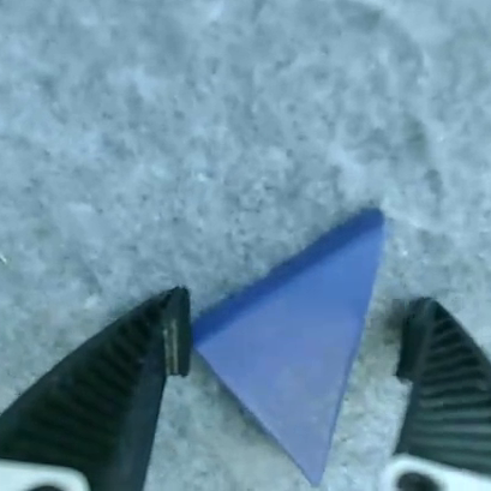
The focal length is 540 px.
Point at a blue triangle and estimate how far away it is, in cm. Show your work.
Position in the image: (280, 341)
Edges: (211, 310), (357, 350)
Size in pixels = √((357 - 211)² + (350 - 310)²) = 151 px
Actual size ≈ 3.0 cm
Distance from the camera = focal length × actual size / size in pixels = 540 × 3.0 / 151 = 10.7 cm
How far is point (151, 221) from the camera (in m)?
0.11
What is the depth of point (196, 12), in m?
0.10
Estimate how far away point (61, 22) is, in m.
0.10
